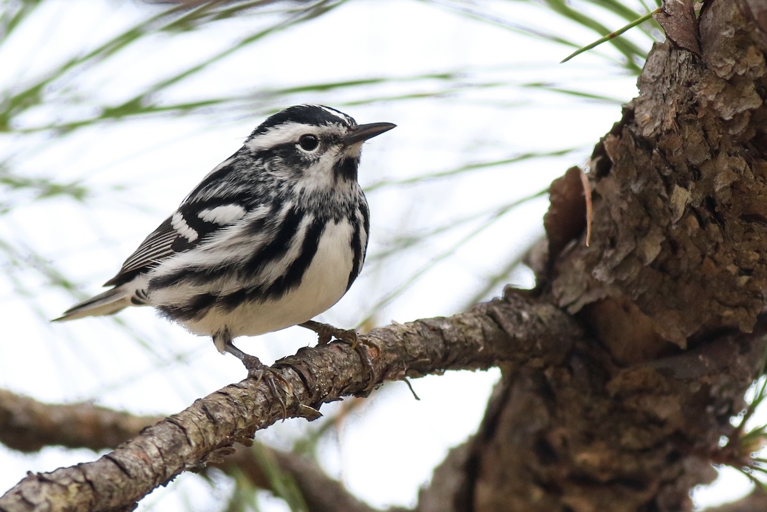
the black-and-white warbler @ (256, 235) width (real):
5.2 cm
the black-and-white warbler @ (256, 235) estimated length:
11.5 cm
